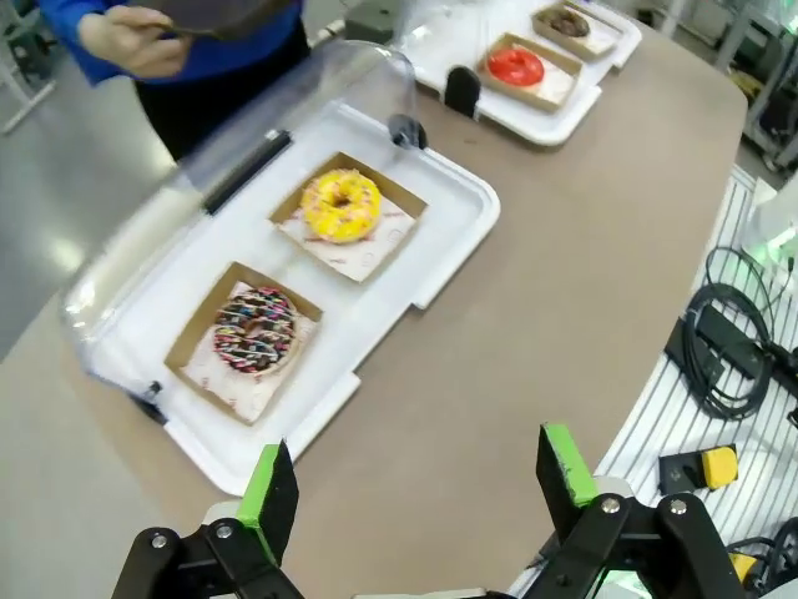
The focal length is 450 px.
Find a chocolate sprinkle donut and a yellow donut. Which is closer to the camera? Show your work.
Chocolate sprinkle donut: at (256, 323), depth ≈ 44.9 cm
Yellow donut: at (342, 200), depth ≈ 52.6 cm
Comparison: 44.9 < 52.6
Closer to the camera: chocolate sprinkle donut
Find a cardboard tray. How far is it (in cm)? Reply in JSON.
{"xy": [237, 273], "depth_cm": 49.2}
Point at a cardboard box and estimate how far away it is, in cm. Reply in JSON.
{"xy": [530, 96], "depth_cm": 58.3}
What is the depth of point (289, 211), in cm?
52.4
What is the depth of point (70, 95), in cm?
207.4
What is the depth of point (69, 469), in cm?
124.7
